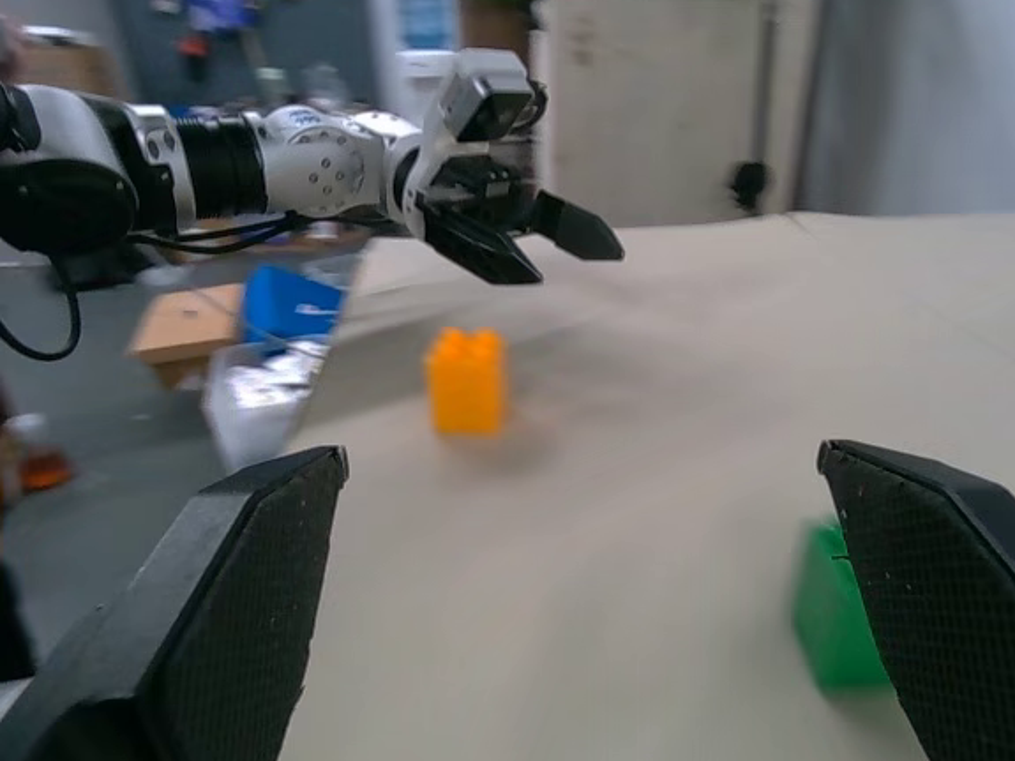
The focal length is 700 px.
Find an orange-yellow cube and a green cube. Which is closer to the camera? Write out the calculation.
Orange-yellow cube: at (465, 359), depth ≈ 31.3 cm
Green cube: at (830, 618), depth ≈ 19.4 cm
Depths: 19.4 < 31.3
Closer: green cube
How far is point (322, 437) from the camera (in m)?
0.329
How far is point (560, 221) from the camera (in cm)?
44.6
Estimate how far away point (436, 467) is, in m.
0.305
